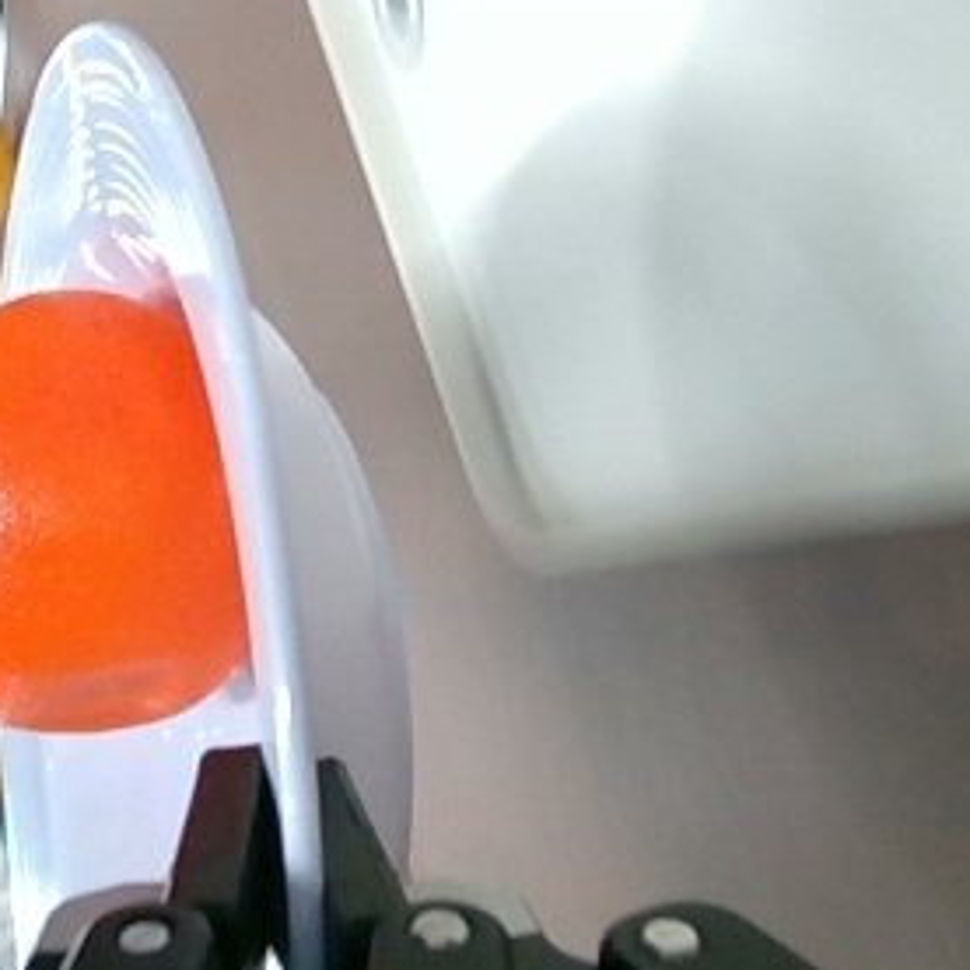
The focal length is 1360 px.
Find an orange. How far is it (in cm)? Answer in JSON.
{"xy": [75, 569], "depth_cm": 20.0}
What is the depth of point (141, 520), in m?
0.203
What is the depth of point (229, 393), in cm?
14.7
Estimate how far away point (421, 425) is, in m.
0.483
